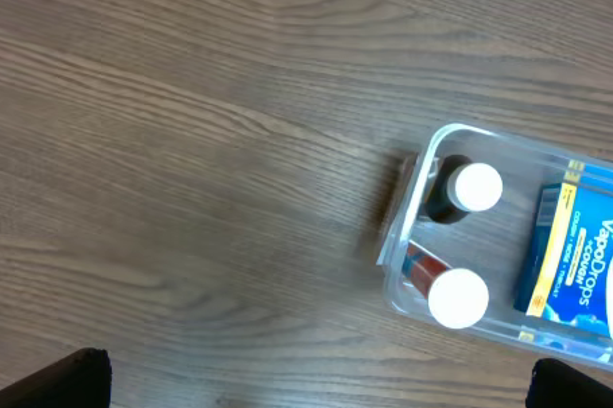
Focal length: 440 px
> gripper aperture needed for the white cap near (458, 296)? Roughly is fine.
About 3 cm, judging by the image.
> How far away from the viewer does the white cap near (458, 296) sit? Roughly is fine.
Roughly 25 cm.
